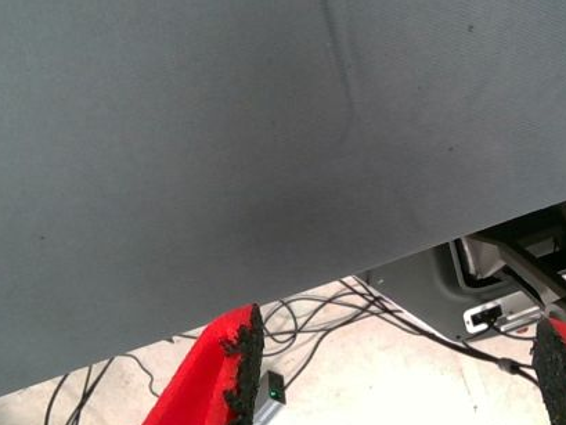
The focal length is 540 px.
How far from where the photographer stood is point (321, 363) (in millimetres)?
1519

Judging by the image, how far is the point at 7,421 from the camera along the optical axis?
4.843 feet

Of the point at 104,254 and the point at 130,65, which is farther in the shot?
the point at 104,254

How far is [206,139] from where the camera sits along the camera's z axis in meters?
0.194

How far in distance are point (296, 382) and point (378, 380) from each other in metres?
0.240

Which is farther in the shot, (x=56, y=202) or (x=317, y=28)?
(x=56, y=202)

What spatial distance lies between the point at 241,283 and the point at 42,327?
0.262ft

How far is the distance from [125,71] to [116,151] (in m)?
0.029

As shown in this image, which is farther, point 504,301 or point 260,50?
point 504,301

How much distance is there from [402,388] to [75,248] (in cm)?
153.1

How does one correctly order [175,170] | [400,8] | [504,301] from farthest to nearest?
[504,301] → [175,170] → [400,8]

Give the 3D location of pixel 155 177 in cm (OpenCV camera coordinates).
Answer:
(-4.5, -1.3, 20.0)

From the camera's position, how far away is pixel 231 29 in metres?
0.178

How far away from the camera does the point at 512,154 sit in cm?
20.5

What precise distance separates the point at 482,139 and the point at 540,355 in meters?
0.130

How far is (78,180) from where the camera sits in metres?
0.198

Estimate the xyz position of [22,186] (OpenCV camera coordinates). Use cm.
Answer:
(-9.0, -0.9, 19.8)

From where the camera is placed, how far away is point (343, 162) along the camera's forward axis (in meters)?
0.202

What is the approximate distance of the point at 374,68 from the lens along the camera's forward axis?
18.6 cm

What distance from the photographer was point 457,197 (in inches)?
8.32

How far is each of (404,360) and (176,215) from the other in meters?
1.451

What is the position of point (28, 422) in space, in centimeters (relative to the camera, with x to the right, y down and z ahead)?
(-65.3, 54.4, 148.2)

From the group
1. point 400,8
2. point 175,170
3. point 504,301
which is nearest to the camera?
point 400,8
